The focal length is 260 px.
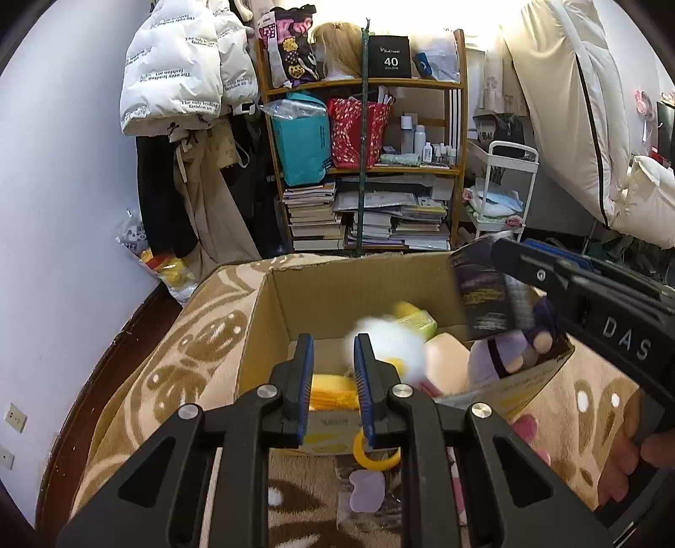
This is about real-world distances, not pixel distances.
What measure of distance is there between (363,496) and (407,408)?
16.4cm

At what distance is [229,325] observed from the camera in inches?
13.70

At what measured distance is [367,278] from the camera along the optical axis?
252mm

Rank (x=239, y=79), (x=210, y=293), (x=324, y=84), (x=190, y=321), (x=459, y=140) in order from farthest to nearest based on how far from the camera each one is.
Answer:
1. (x=459, y=140)
2. (x=324, y=84)
3. (x=239, y=79)
4. (x=210, y=293)
5. (x=190, y=321)

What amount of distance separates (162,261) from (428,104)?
1.249 meters

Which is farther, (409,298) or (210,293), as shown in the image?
(210,293)

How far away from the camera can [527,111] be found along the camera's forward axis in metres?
0.684

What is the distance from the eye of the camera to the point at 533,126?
0.677m

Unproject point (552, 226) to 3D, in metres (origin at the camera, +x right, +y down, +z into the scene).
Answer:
(1.231, -0.274, 1.062)

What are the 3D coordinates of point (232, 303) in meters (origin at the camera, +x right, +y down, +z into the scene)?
(-0.161, 0.046, 0.390)

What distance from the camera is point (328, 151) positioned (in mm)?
831

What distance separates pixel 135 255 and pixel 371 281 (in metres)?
0.951

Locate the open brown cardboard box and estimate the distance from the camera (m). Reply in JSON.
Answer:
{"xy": [338, 280], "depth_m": 0.253}

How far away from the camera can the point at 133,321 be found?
0.868 m

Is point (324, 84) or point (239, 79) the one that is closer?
point (239, 79)

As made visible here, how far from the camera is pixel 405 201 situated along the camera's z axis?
94.4 cm

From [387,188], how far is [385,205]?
76 mm

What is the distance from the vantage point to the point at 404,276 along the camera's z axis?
25.2 cm
